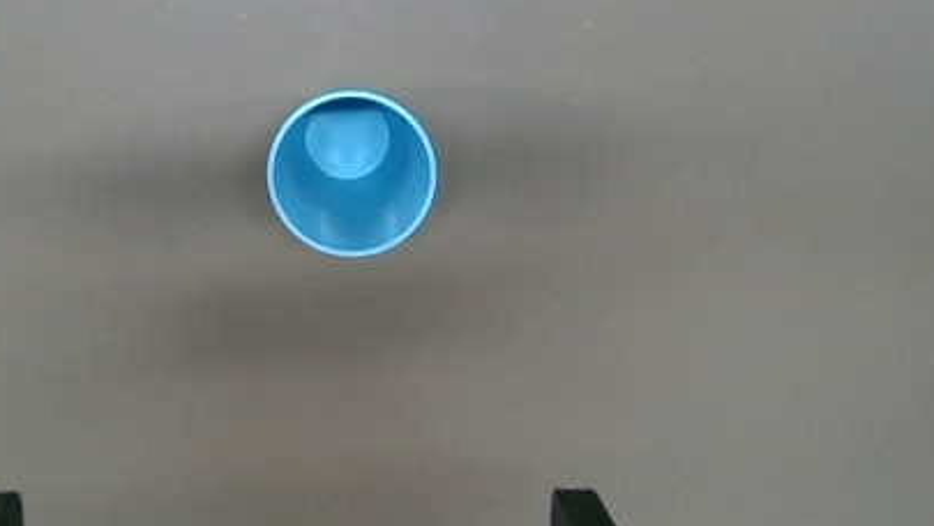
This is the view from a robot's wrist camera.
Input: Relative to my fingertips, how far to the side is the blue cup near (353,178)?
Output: right: 0.014 m
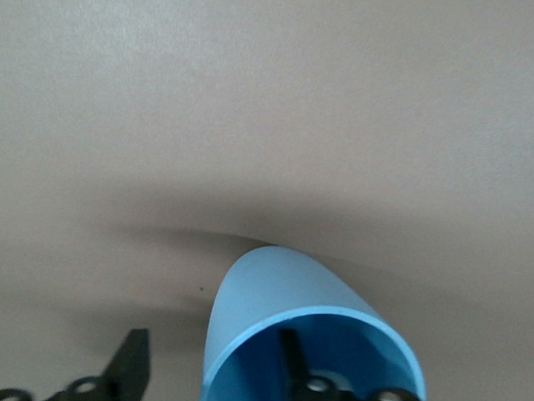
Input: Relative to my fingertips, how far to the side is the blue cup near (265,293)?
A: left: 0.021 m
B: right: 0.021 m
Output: B: right: 0.021 m
